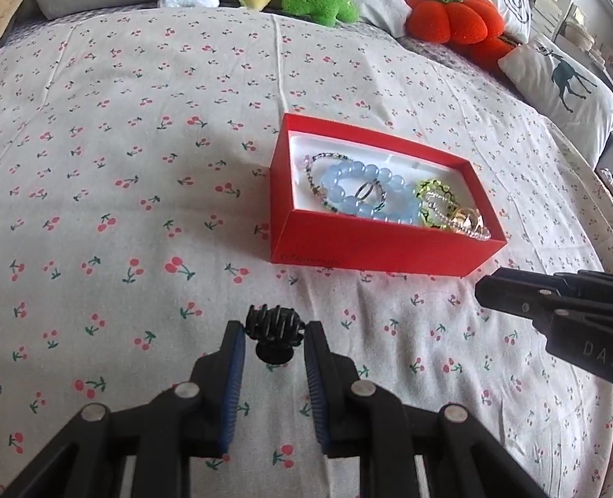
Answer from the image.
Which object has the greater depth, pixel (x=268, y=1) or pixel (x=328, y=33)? pixel (x=268, y=1)
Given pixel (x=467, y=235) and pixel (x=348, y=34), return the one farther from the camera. pixel (x=348, y=34)
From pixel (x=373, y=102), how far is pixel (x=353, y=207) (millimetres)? 222
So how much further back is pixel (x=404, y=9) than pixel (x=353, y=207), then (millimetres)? 414
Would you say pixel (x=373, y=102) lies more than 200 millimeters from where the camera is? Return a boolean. true
